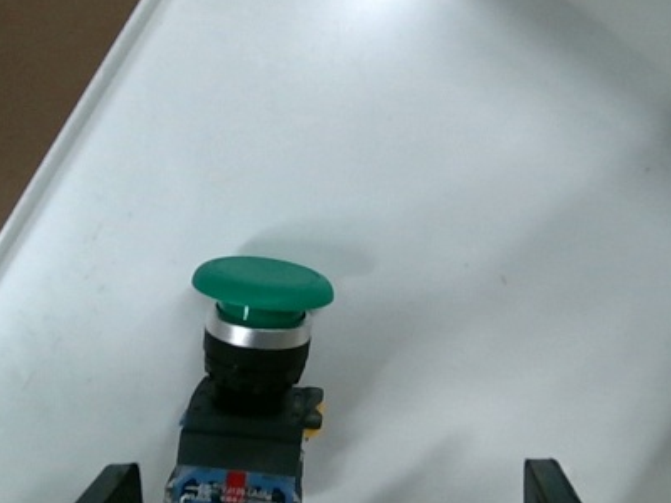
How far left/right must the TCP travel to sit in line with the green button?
left: 1.8 centimetres
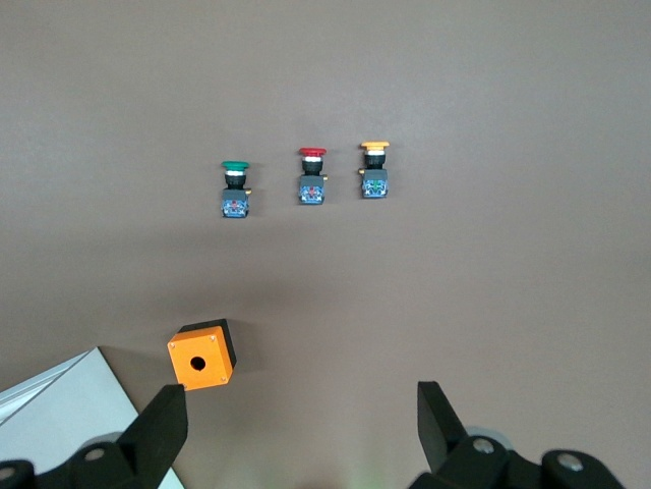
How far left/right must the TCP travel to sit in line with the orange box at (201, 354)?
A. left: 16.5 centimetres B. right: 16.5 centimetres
A
